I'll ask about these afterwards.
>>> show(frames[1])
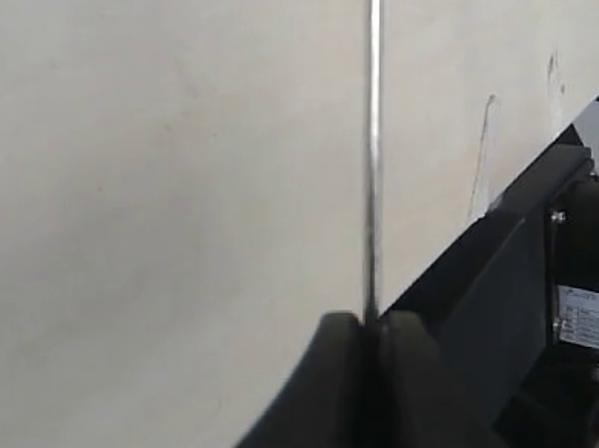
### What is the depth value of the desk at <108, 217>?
around 7.7 inches

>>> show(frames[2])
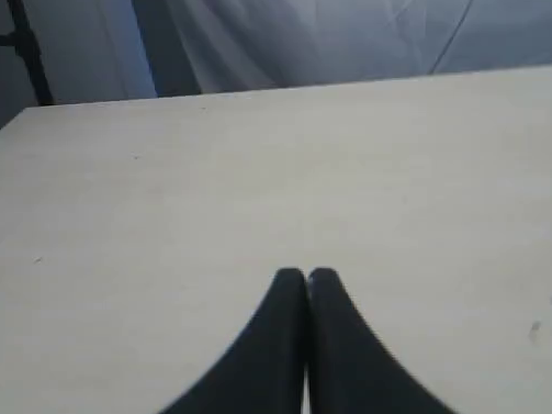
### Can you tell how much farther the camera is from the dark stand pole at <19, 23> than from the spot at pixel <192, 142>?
around 7.0 inches

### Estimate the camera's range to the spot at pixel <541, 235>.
around 15.7 inches

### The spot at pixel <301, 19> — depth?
around 30.4 inches

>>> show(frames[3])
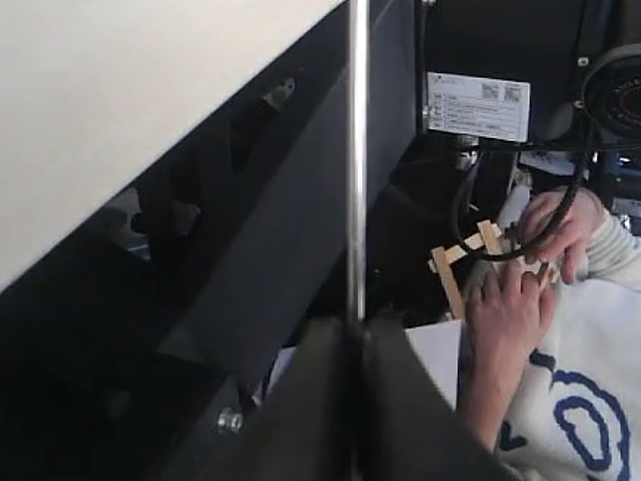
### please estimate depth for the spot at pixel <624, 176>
around 56.0 inches

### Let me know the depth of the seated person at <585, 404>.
around 40.1 inches

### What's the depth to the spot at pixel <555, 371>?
around 42.1 inches

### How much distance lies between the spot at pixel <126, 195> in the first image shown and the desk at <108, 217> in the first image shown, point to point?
around 0.3 inches

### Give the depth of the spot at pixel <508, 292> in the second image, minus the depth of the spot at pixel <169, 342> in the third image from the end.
5.5 inches

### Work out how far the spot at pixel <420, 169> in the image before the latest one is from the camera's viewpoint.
around 19.2 inches

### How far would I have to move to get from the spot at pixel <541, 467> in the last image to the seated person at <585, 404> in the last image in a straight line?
around 4.5 inches

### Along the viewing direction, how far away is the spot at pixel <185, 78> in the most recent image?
around 9.4 inches

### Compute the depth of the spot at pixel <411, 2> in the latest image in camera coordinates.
around 15.0 inches

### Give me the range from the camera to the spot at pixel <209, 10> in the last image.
around 9.6 inches

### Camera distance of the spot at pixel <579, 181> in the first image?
around 17.4 inches

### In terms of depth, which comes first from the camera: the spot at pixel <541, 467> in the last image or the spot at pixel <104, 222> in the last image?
the spot at pixel <104, 222> in the last image

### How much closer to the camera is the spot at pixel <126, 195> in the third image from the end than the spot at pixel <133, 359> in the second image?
6.1 inches

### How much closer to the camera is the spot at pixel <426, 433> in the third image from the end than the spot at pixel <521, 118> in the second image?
18.2 inches

